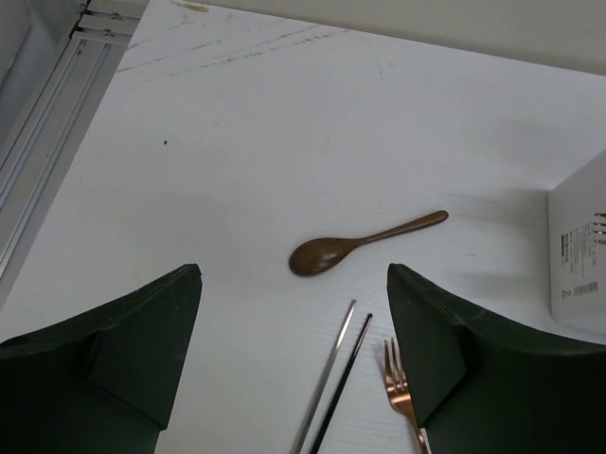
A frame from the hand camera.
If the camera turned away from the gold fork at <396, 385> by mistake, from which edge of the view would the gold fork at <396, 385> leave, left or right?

right

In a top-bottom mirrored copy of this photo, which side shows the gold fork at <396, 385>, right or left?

right

